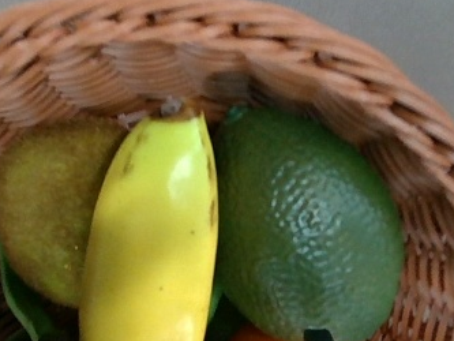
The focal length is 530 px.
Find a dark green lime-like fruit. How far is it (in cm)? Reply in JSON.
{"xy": [307, 224], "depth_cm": 15.1}
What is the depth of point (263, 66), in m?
0.15
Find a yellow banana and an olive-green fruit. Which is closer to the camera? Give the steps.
Yellow banana: pixel (150, 306), depth ≈ 13.8 cm
Olive-green fruit: pixel (48, 212), depth ≈ 15.9 cm
Comparison: 13.8 < 15.9
Answer: yellow banana
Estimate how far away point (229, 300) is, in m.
0.17
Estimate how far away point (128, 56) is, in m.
0.16
